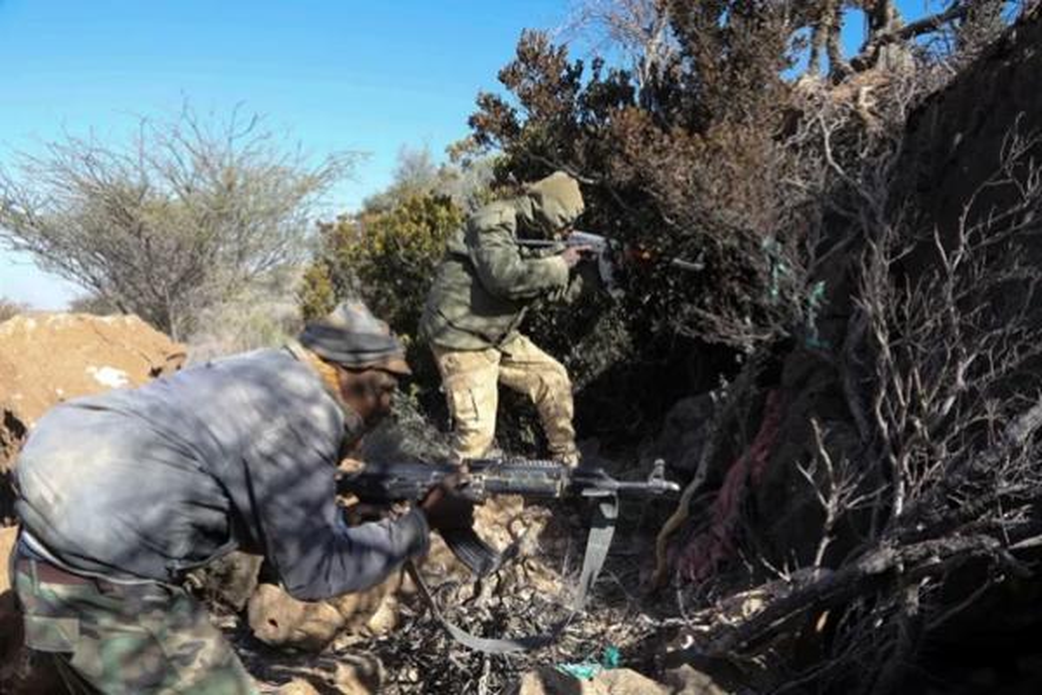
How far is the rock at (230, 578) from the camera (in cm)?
452.3
